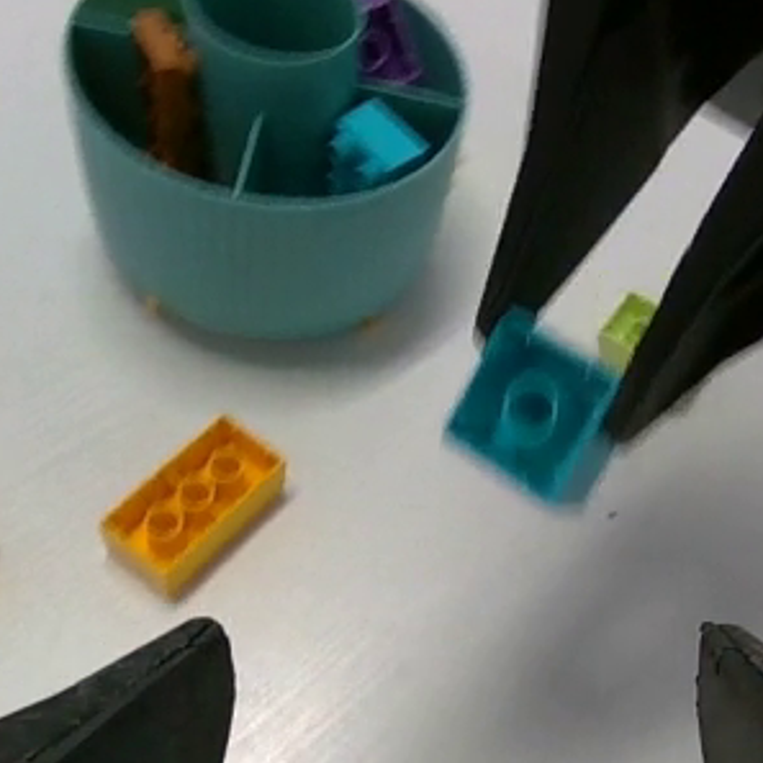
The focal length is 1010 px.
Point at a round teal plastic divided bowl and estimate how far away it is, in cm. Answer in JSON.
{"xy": [245, 250], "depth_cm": 36.0}
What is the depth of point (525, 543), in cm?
41.1
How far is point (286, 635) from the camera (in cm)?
37.1
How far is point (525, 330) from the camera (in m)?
0.218
